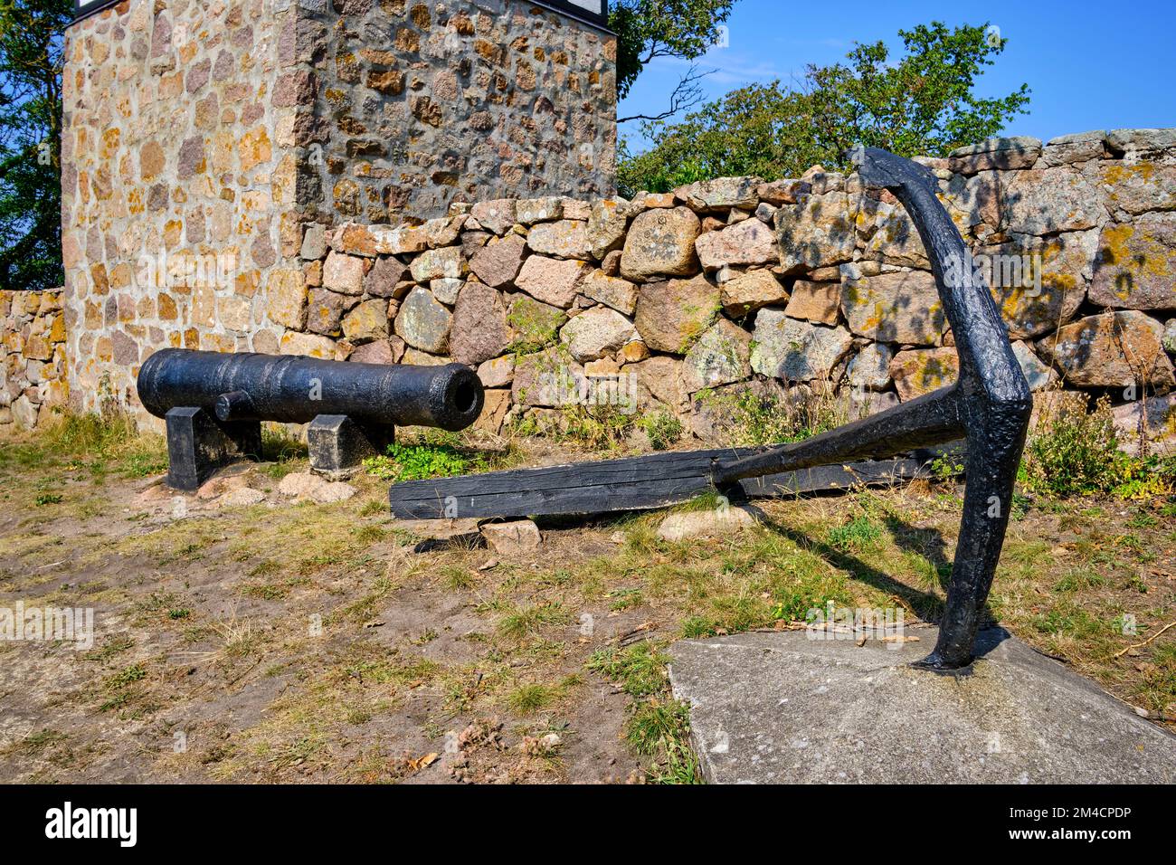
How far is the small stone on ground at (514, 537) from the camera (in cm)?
434.0
